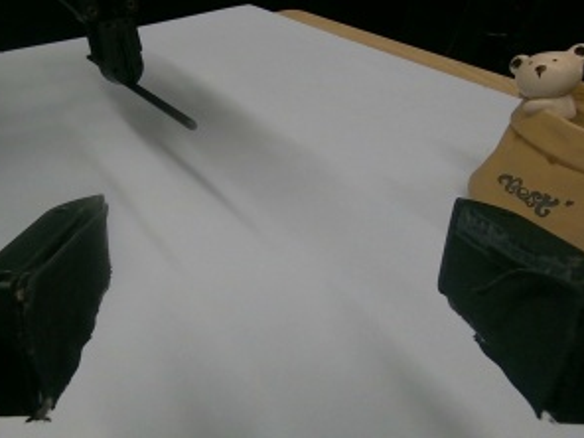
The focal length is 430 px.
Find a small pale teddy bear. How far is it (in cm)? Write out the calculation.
Position in the image: (547, 72)
Endpoints: (550, 51), (562, 115)
Apparent size = sqrt((562 - 550)^2 + (115 - 51)^2) = 65 px
Actual size ≈ 3.3 cm
Depth = focal length * actual size / apparent size = 430 * 3.3 / 65 = 21.8 cm
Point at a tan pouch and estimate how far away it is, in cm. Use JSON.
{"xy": [565, 170], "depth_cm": 21.7}
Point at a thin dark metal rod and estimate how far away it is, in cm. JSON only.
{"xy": [145, 93], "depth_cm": 29.0}
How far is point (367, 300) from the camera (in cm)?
22.4
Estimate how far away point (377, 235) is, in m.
0.262
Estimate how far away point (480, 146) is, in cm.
34.0
